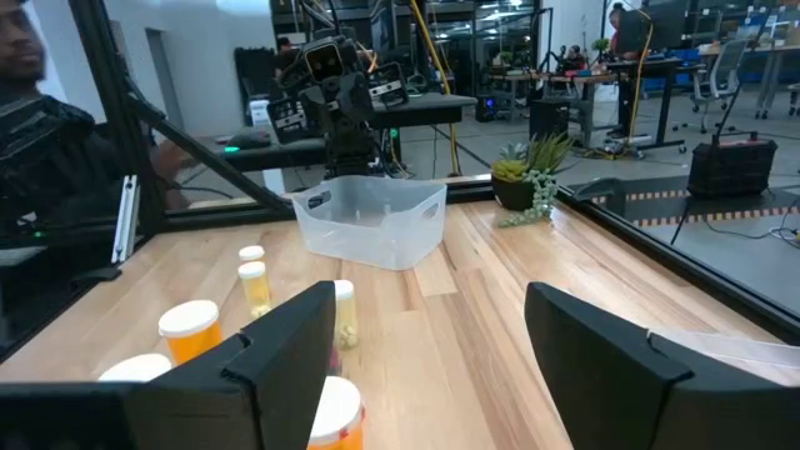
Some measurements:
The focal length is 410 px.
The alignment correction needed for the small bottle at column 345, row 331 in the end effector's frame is 6.0 cm left and 17.2 cm down.
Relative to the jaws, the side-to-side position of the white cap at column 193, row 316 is 18.4 cm left.
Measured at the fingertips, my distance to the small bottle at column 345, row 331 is 29.4 cm.
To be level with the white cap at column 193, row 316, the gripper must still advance 19.8 cm.
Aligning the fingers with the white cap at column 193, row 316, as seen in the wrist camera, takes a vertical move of 13.5 cm down.
